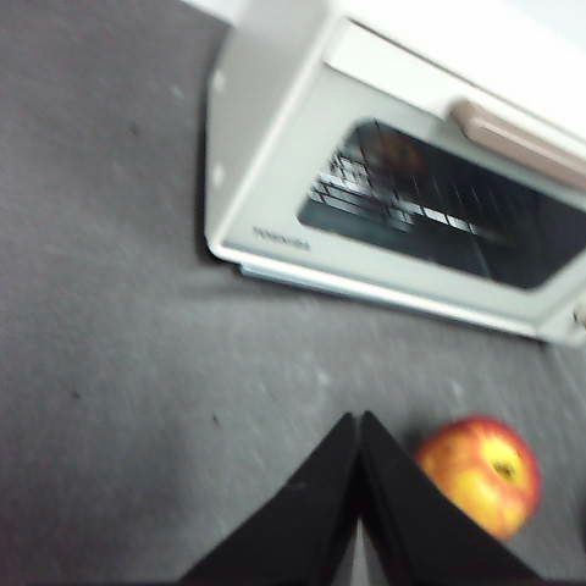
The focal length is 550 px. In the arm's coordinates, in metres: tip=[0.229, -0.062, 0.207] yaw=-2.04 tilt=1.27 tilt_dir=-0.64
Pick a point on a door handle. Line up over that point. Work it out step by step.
Door handle: pixel (492, 133)
Spot straight below the gripper: below the image
Offset right in the image ≈ 0.073 m
Offset up in the image ≈ 0.203 m
Image right, in the arm's axes = (cos(yaw), sin(yaw)) = (cos(-2.04), sin(-2.04)) = (-0.452, -0.892)
Image up, in the arm's axes = (-sin(yaw), cos(yaw)) = (0.892, -0.452)
Move = offset right × image right + offset up × image up = 0.073 × (-0.452, -0.892) + 0.203 × (0.892, -0.452) = (0.148, -0.157) m
Target = tip + move = (0.229, -0.062) + (0.148, -0.157) = (0.377, -0.219) m
Distance to move = √(0.148² + (-0.157)²) = 0.216 m
Lined up before the move (within 0.02 m)? 0.216 ≥ 0.02, so no
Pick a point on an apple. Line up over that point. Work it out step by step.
Apple: pixel (479, 463)
Spot straight below the gripper: below the image
Offset right in the image ≈ 0.148 m
Offset up in the image ≈ 0.108 m
Image right, in the arm's axes = (cos(yaw), sin(yaw)) = (cos(-2.04), sin(-2.04)) = (-0.452, -0.892)
Image up, in the arm's axes = (-sin(yaw), cos(yaw)) = (0.892, -0.452)
Move = offset right × image right + offset up × image up = 0.148 × (-0.452, -0.892) + 0.108 × (0.892, -0.452) = (0.029, -0.181) m
Target = tip + move = (0.229, -0.062) + (0.029, -0.181) = (0.258, -0.243) m
Distance to move = √(0.029² + (-0.181)²) = 0.183 m
Lined up before the move (within 0.02 m)? 0.183 ≥ 0.02, so no
